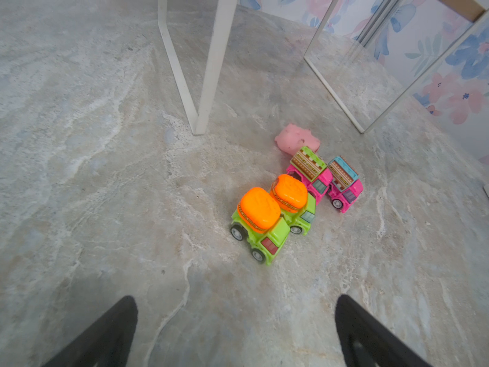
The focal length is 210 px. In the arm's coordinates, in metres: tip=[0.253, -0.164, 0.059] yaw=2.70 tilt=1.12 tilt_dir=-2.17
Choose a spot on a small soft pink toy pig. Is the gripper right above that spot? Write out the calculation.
Small soft pink toy pig: at (295, 136)
Spot straight below the gripper: (210, 319)
Error right in the picture ≈ 0.079 m
Error up in the picture ≈ 0.161 m
Picture right, in the arm's axes = (cos(yaw), sin(yaw)) = (cos(2.70), sin(2.70)) = (-0.904, 0.427)
Picture up, in the arm's axes = (-sin(yaw), cos(yaw)) = (-0.427, -0.904)
Move = error right × picture right + error up × picture up = 0.079 × (-0.904, 0.427) + 0.161 × (-0.427, -0.904) = (-0.140, -0.112) m
Goal = tip + move = (0.253, -0.164) + (-0.140, -0.112) = (0.113, -0.276) m
Distance to move = √((-0.140)² + (-0.112)²) = 0.179 m
Lined up (within 0.02 m)? 0.179 ≥ 0.02, so no
